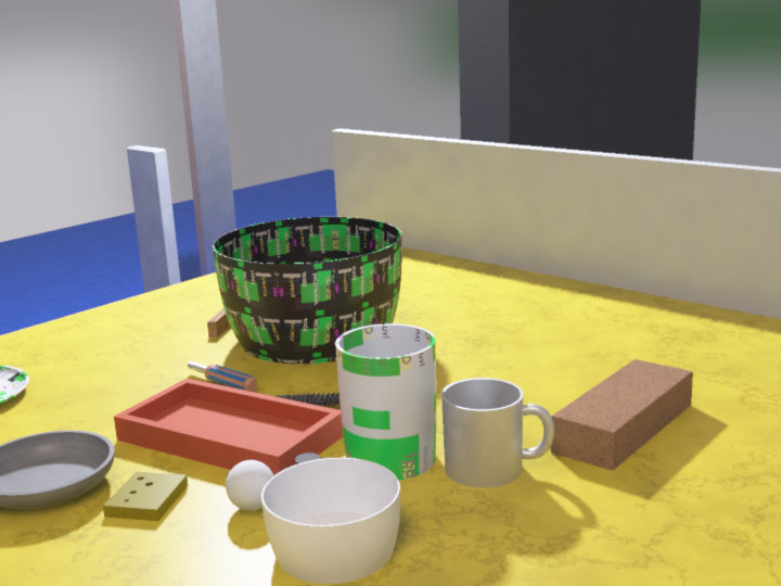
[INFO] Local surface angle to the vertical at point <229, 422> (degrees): 90°
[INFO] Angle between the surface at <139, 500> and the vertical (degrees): 90°
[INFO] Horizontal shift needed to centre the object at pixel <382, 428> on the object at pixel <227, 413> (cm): 17 centimeters
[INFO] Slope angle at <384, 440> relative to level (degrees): 88°
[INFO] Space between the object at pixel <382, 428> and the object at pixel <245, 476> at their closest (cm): 8 centimeters
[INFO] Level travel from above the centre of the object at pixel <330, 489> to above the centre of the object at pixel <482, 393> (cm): 18 centimeters
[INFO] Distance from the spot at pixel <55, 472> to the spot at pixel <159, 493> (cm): 12 centimeters
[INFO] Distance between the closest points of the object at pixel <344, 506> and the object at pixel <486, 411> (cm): 9 centimeters
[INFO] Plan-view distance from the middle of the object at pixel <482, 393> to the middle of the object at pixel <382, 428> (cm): 9 centimeters
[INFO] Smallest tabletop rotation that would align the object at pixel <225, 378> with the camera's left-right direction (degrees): 41°
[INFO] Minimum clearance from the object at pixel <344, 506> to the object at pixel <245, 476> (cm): 3 centimeters
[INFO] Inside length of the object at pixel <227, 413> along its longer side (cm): 19 centimeters
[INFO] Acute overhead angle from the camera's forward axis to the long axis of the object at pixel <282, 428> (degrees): 59°
